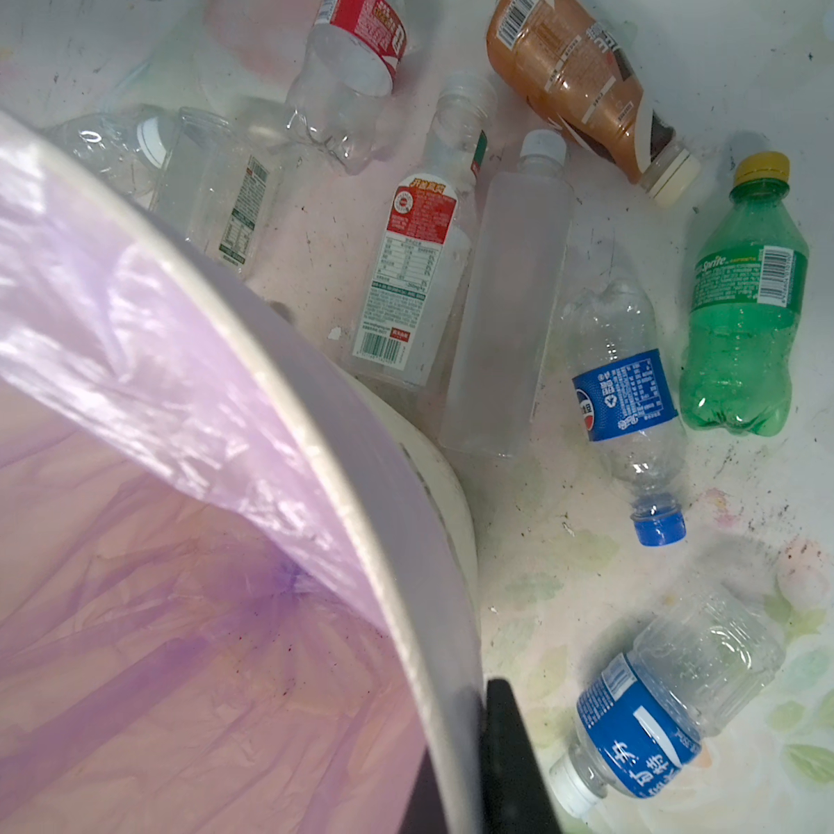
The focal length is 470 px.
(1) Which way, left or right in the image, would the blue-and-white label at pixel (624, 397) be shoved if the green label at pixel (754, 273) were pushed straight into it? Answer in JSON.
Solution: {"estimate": "left"}
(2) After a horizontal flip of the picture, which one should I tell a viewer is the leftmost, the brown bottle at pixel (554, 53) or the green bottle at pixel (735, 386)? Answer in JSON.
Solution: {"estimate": "the green bottle"}
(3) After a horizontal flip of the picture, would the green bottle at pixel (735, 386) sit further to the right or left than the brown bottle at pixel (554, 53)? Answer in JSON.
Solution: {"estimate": "left"}
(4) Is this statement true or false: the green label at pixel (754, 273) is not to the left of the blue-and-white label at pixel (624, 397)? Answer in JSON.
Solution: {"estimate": "true"}
